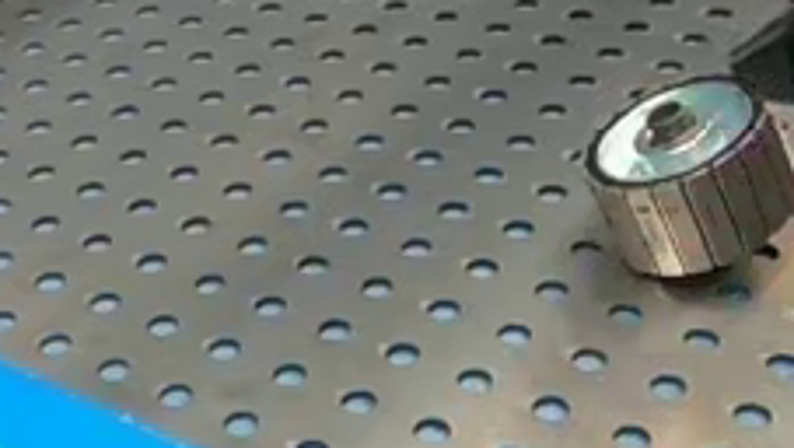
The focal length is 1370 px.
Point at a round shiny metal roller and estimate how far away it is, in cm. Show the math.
Position in the image: (694, 180)
Endpoints: (602, 212), (786, 145)
Span in pixels = √((786 − 602)² + (212 − 145)²) = 196 px
Actual span ≈ 3.7 cm
Depth = focal length × actual span / span in pixels = 1370 × 3.7 / 196 = 25.9 cm
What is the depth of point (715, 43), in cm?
34.0
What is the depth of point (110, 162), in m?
0.326
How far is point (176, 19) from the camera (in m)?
0.377
